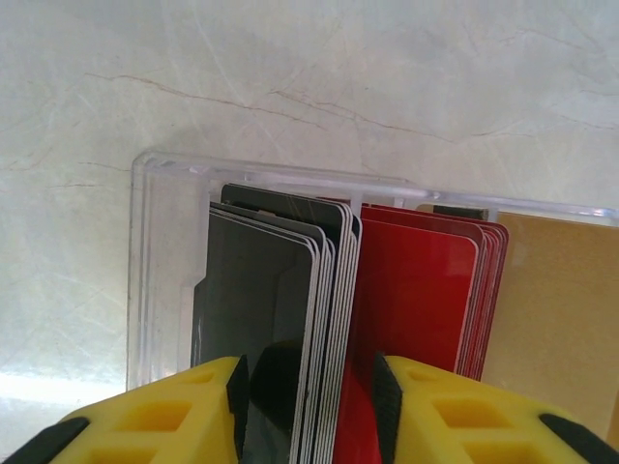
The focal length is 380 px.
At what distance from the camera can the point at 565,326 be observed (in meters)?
0.093

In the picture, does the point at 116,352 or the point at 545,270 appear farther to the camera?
the point at 116,352

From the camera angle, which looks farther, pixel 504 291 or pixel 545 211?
pixel 545 211

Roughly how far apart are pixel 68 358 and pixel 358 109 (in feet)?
0.417

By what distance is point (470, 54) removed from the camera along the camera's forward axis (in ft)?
0.473

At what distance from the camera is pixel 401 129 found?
14.1 cm

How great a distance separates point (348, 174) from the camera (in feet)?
0.452

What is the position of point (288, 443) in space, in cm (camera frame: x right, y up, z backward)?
(-0.3, -4.4, -7.9)

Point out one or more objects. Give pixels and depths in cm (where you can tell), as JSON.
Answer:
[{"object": "clear tray", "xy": [146, 272]}, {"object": "credit cards", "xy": [334, 291], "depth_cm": 7.7}]

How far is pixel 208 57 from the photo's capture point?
0.382 feet

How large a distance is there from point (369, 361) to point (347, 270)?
1.14 inches

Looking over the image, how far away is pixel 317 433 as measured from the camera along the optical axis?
78 millimetres

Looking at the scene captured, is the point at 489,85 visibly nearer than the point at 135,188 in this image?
No

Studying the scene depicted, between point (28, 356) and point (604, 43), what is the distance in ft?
0.823

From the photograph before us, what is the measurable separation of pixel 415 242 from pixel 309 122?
0.064 meters

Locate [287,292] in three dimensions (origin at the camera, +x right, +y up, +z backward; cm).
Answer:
(-0.4, -1.2, -8.0)

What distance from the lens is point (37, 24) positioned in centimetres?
10.2

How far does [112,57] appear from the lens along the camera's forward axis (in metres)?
0.109
